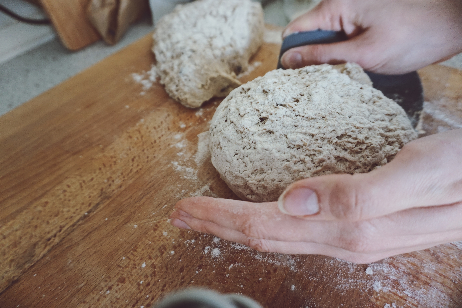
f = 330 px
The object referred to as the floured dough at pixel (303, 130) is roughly 5.4 in long.
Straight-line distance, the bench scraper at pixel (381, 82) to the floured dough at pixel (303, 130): 4.8 in.
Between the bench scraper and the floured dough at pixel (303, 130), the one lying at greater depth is the bench scraper.
